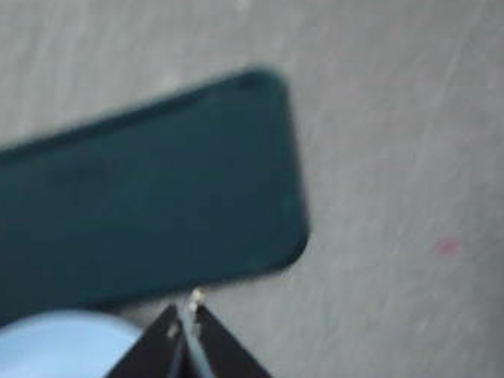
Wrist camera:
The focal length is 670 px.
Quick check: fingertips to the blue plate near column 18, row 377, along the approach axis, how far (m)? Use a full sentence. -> Depth-wise, along the approach, the blue plate near column 18, row 377 lies in front of the fingers by 0.213 m.
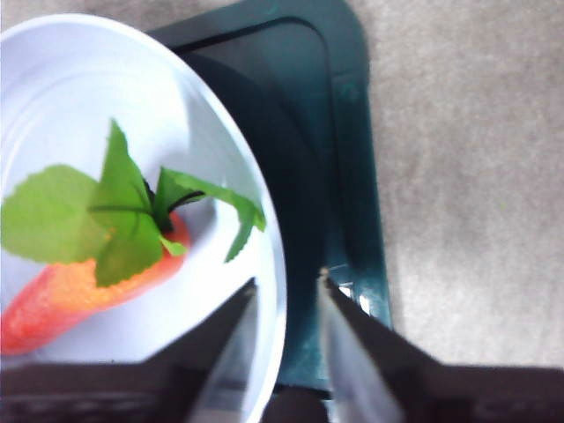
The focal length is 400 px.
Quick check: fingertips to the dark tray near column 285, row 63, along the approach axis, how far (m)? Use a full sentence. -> Depth-wise, along the approach, the dark tray near column 285, row 63 lies in front of the fingers by 0.048 m.
